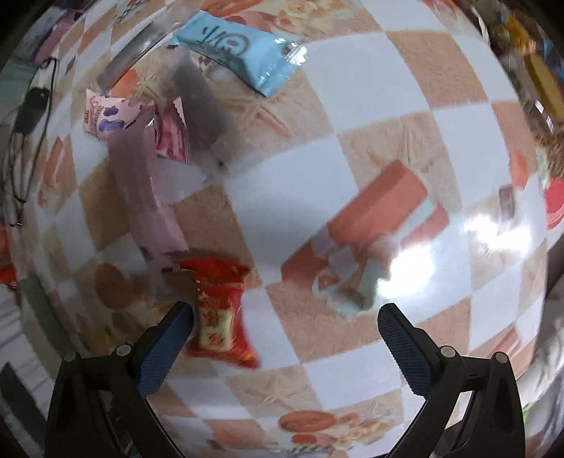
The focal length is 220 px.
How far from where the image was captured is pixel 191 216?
165mm

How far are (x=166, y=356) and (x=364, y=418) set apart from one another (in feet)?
0.816

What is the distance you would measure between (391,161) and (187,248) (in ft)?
0.561

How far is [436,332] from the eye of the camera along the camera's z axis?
5.97 inches

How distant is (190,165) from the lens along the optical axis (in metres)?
0.159

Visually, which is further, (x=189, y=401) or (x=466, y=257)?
(x=189, y=401)

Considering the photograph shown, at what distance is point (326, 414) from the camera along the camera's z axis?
17.7cm

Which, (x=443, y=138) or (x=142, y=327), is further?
(x=142, y=327)

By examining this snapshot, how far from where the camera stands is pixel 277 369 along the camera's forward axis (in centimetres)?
17.3

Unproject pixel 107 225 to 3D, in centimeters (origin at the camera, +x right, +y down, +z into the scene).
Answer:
(-18.4, -0.7, 17.9)

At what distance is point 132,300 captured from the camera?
0.611ft

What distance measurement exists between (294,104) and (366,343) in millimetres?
199

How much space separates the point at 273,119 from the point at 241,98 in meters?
0.033

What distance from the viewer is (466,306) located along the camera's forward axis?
0.145 metres

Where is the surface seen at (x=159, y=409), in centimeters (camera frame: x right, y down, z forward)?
(-19.6, 28.1, 21.7)

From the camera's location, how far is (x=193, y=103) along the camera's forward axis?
150mm

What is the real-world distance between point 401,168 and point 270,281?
5.07 inches

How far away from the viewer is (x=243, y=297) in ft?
0.545

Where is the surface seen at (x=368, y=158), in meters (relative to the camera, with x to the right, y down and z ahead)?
(0.060, -0.050, 0.141)

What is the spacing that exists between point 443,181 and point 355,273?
10.3 centimetres
